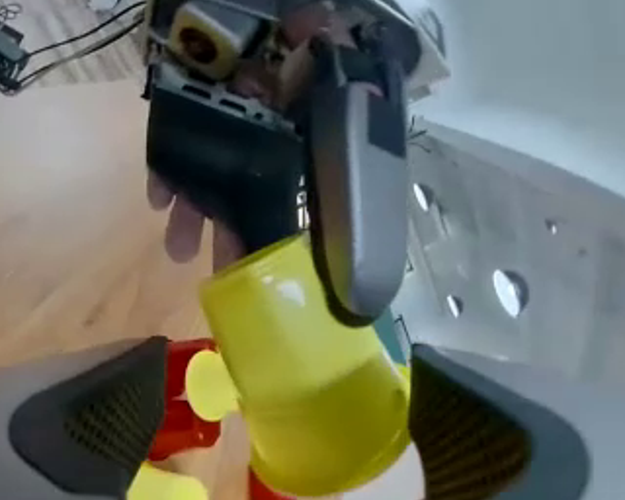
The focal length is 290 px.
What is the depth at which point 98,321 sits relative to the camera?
27.4cm

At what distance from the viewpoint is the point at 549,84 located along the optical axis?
203.0 cm

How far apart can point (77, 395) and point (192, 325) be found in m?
0.426

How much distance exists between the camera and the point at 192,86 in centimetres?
11.3

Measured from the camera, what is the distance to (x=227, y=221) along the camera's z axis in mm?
132

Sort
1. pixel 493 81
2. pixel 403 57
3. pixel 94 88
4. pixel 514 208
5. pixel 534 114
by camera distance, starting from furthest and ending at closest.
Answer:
pixel 514 208 → pixel 493 81 → pixel 534 114 → pixel 94 88 → pixel 403 57

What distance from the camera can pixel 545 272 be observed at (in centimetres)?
369.1

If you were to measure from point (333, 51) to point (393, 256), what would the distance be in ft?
0.282

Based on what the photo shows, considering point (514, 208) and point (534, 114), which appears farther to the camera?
point (514, 208)

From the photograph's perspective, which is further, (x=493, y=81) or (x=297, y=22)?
(x=493, y=81)

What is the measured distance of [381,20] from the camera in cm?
11.0

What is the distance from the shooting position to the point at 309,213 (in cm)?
11.4

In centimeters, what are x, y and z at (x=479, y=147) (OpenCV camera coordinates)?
(134.4, -77.6, 211.6)

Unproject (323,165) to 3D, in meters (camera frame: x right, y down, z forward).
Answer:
(0.004, -0.032, 0.109)

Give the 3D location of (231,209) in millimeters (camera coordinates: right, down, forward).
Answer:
(-37, -18, 130)

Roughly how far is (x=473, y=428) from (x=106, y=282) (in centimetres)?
36.9

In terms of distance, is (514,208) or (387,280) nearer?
(387,280)

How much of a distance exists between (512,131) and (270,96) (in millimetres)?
2442

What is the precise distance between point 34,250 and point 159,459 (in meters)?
0.259

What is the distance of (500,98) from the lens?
2.490 m

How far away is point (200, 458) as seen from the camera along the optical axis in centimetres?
33.4

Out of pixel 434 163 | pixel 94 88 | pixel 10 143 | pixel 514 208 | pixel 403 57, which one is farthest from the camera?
pixel 434 163

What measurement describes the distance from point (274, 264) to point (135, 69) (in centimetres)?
254.6
